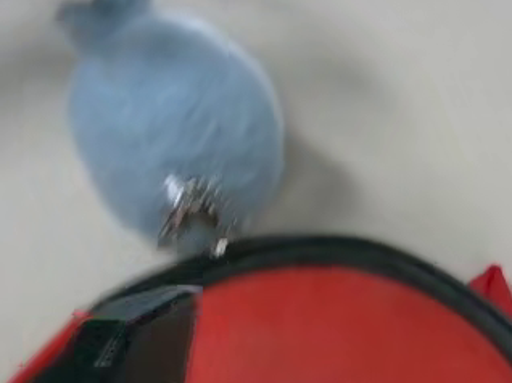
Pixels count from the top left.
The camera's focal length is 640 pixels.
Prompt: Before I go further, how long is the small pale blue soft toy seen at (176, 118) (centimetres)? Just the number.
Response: 9.5

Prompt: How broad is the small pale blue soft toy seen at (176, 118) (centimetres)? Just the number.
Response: 6.5

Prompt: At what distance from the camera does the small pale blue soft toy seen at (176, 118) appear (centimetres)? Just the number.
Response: 20.6

